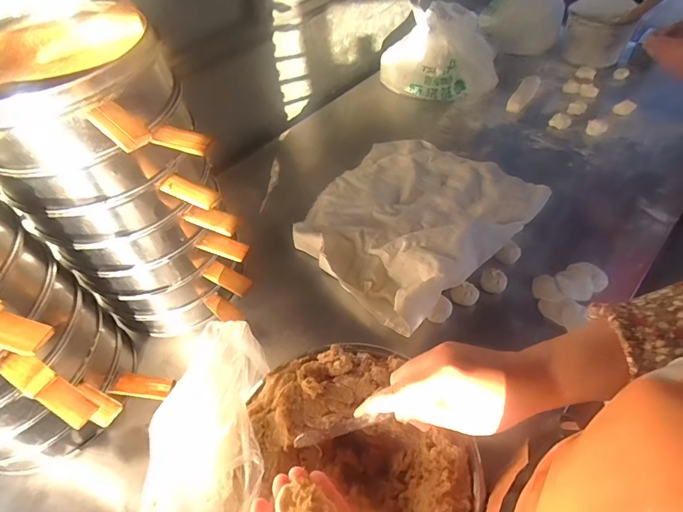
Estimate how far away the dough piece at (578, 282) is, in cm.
68.8
